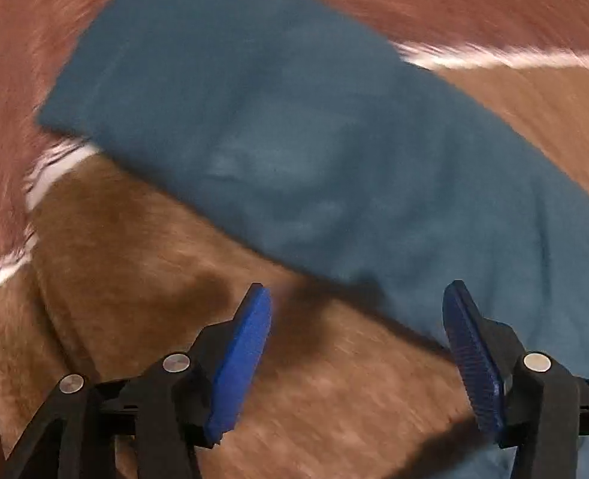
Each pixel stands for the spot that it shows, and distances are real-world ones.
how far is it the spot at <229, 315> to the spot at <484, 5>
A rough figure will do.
0.37 metres
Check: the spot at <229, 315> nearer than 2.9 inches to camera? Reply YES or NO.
NO
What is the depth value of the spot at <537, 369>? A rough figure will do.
0.06 metres
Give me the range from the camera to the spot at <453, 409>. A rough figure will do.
0.18 metres
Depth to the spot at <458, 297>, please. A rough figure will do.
0.10 metres
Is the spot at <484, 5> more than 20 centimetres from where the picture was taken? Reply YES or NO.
YES
